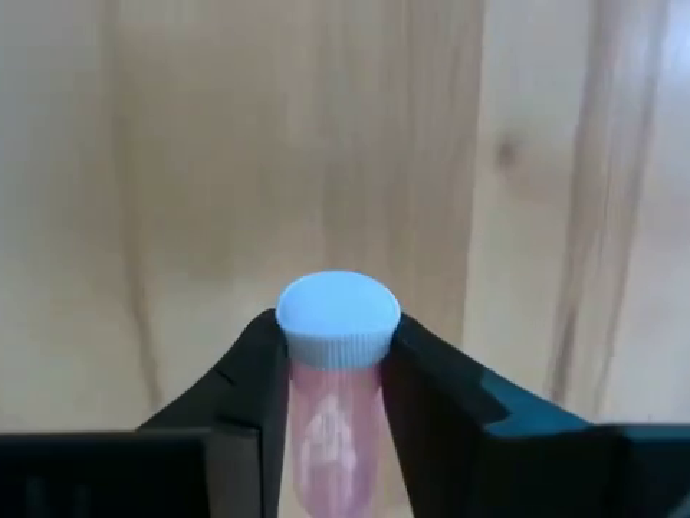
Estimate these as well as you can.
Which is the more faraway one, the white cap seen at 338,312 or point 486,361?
It's point 486,361.
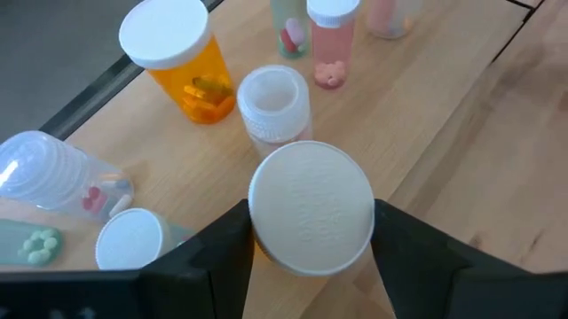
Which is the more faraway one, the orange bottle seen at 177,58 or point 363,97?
It's point 363,97.
